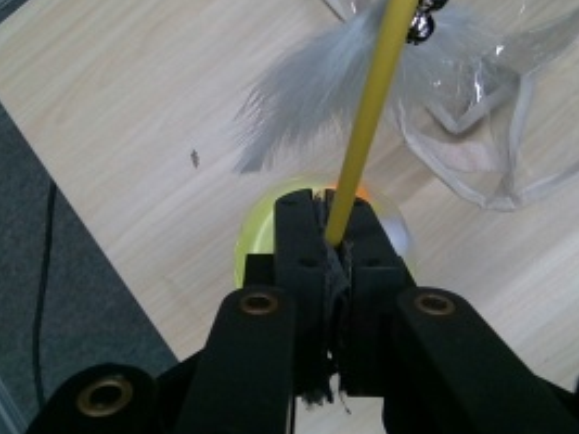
- i need the depth for the spot at pixel (556, 363)
Roughly is fine. Reply in plain English.
- About 364mm from the camera.
- Which sits in front relative to the camera, the spot at pixel (105, 307) or the spot at pixel (96, 406)? Reply in plain English.
- The spot at pixel (96, 406) sits closer.
- The spot at pixel (35, 285) and the spot at pixel (105, 307): distance? Roughly is fine. Reply in plain English.
- Around 175mm, point to point.
- Please verify whether the lens is less than 510mm from the spot at pixel (89, 317). Reply YES or NO.
- NO
- Judging from the image, how far is the spot at pixel (96, 406) from the spot at pixel (89, 317)? Roughly is fine. Reply in plain English.
- It comes to 1080mm.
- Say whether the spot at pixel (59, 257) is located less than 2000mm from the camera that shot this. Reply YES or NO.
- YES
- distance from camera to the spot at pixel (202, 320)? Roughly is fine. Reply in plain English.
- The camera is 389mm from the spot at pixel (202, 320).
